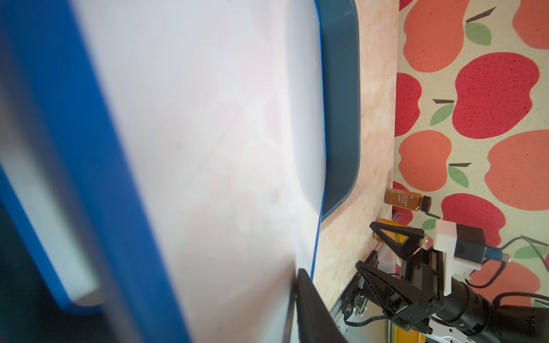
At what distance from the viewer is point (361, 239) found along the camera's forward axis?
0.504 m

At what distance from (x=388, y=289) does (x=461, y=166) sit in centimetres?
47.5

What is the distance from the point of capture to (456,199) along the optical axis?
573mm

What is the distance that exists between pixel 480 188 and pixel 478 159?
0.078 meters

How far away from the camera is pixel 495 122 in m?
0.472

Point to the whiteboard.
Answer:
(207, 148)

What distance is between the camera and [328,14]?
231 mm

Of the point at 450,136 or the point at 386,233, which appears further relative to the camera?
the point at 450,136

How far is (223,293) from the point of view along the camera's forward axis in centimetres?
11.8

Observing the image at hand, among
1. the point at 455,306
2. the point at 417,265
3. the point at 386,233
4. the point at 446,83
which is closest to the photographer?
the point at 455,306

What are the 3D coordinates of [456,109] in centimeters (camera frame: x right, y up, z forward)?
(49.9, 14.7, 51.7)

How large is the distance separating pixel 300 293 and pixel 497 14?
702 mm

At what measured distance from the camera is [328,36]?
0.252 m

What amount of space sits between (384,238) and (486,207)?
1.430ft

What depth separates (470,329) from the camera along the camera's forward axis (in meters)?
0.257

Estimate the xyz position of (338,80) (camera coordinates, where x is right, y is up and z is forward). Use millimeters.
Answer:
(92, 113, 266)

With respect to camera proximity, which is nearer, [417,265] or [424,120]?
[417,265]

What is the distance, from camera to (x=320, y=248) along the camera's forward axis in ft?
1.199
